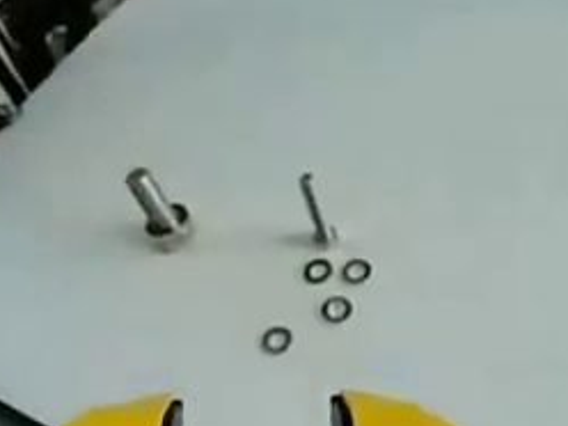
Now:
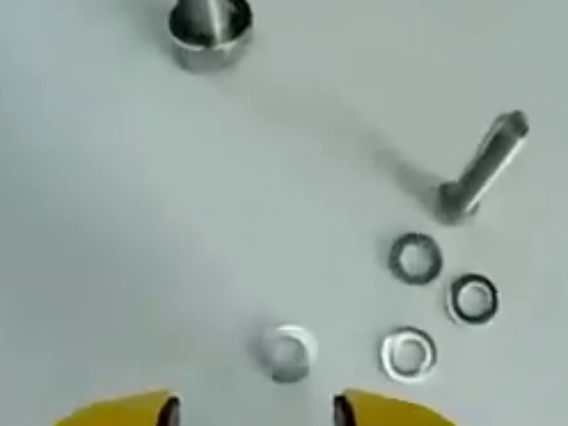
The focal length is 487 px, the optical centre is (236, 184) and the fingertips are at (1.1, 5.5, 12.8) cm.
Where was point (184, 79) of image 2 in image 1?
[165, 256]
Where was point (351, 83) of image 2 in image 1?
[250, 215]
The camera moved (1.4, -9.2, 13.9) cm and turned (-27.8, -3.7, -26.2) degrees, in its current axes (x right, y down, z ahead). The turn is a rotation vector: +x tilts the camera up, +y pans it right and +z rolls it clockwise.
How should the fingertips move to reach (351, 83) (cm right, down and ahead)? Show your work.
Same point in image 1: (250, 215)
Lens distortion: small
Without the rotation = (250, 215) rotated by (27.8, 3.7, 26.2) degrees = (325, -14)
Parallax in y = -14 - 83 = -97 px
Pixels from centre = -14 - 184 = -198 px
Depth = (focal length · move down - pixels from centre · move ahead) / parallax = (487 · (-9.2) - (-198) · 13.9) / (-97) = (-4480.4 - (-2752.2)) / (-97) = -1728.2 / (-97) = 17.8 cm
Right of the camera ≈ 4.4 cm
Down from the camera ≈ -3.8 cm
From the fingertips = (right, down, depth) - fingertips = (4.4, -3.8, 17.8) - (1.1, 5.5, 12.8) = (3.3, -9.3, 5.0) cm
Between the fingers? no
